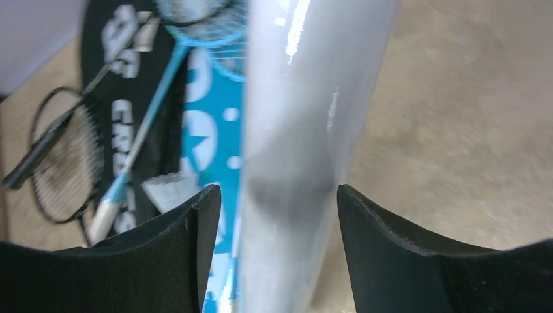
If a laser pointer held at the tube put its dot on the white feather shuttlecock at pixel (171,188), in which direction across the image was it shining, right or left? -> left
If the photo were rotated 180 degrees, which side of the tube would the white feather shuttlecock be on, right or left? -> right
For a time-of-flight sensor at the lens, would the white feather shuttlecock or the tube return its echo earlier? Answer the white feather shuttlecock or the tube. -> the tube
Pushing the white-wrapped racket handle from its right side in the image, would it travel toward the edge or the middle of the photo? -> the edge
In a selfie-style mirrored version of this photo, is the white-wrapped racket handle on the right side? -> yes
A horizontal line sweeps up the photo from the bottom edge. Which of the tube or the white feather shuttlecock does it touch first? -> the white feather shuttlecock
